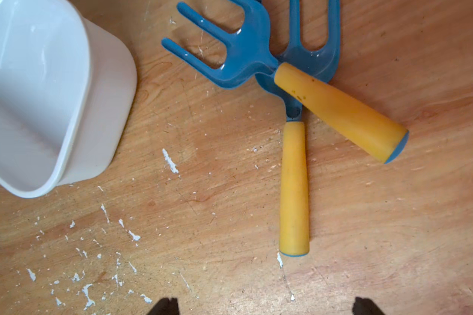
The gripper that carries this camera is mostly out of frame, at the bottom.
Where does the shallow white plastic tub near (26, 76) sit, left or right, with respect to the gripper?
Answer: Left.
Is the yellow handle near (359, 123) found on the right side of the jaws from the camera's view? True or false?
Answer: True.
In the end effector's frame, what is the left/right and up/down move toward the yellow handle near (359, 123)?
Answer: Right: 0.057 m, then up: 0.039 m.
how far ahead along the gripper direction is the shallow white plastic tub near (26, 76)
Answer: 0.255 m.
